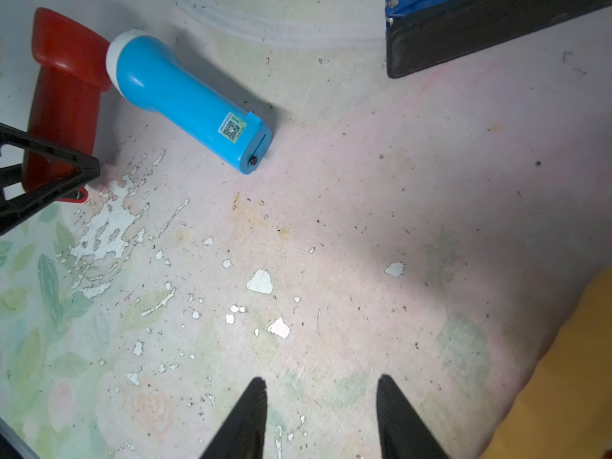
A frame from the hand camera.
(1) Which one is more in the foreground, point <59, 408> or point <563, 43>? Format: JSON
Solution: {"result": "point <563, 43>"}
(2) Is it point <283, 365> or point <109, 270> that's farther from the camera? Format: JSON
Solution: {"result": "point <109, 270>"}
(3) Can you tell how far point <372, 131> is from the camera, in inches? Format: JSON
Solution: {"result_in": 7.4}
